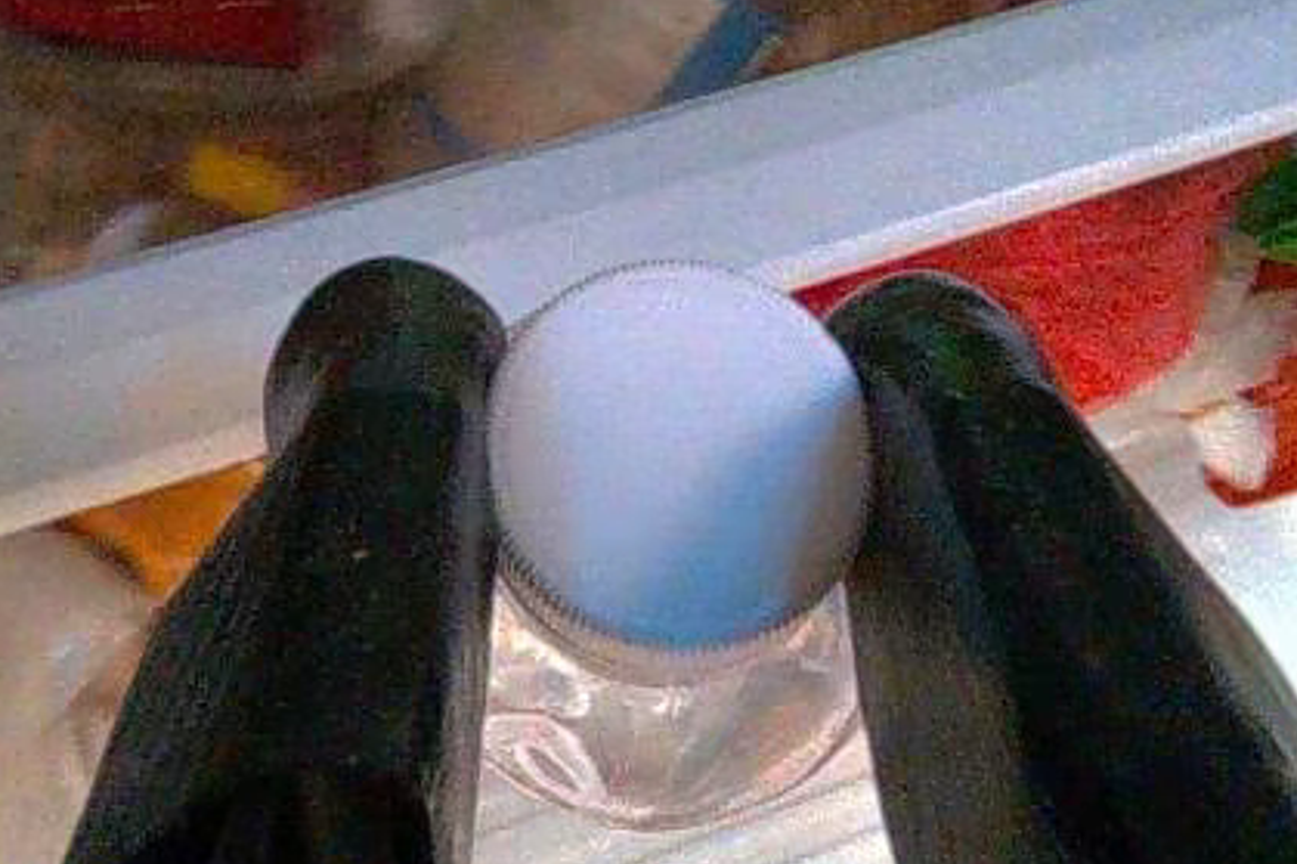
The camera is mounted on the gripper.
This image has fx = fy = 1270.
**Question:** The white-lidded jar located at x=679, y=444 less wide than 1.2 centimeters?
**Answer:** No

